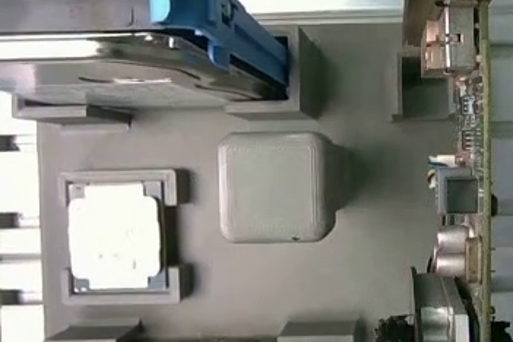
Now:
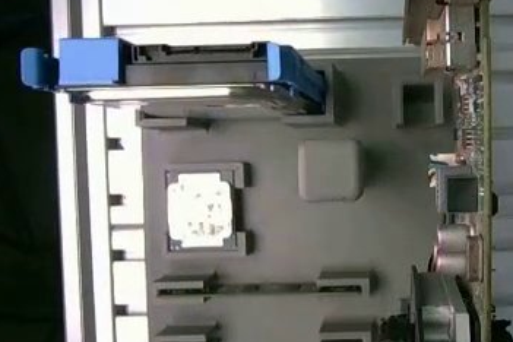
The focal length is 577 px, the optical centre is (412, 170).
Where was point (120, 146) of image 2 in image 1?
[14, 147]
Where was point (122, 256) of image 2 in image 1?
[16, 297]
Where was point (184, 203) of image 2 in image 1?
[93, 227]
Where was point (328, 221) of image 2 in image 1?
[297, 251]
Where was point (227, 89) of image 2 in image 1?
[92, 44]
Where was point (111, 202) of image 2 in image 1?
[0, 223]
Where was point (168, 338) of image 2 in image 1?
out of view
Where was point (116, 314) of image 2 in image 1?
out of view
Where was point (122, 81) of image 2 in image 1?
out of view
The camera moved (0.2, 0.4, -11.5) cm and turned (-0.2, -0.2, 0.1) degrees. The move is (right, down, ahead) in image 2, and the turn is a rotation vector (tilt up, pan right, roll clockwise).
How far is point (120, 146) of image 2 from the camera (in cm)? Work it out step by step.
In image 1: (14, 147)
Lens distortion: too large to triangulate
Depth ≈ 42.0 cm
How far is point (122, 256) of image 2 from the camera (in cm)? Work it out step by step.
In image 1: (16, 297)
Lens distortion: too large to triangulate
Depth ≈ 41.8 cm
